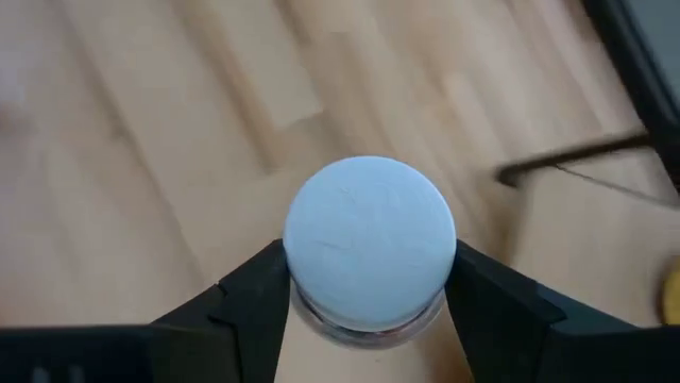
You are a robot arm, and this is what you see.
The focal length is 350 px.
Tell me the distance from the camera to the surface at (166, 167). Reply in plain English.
The image puts the surface at (166, 167) at a depth of 0.246 m.
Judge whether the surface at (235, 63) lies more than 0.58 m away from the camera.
no
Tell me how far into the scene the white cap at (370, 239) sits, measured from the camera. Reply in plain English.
In camera coordinates, the white cap at (370, 239) has a depth of 0.095 m.
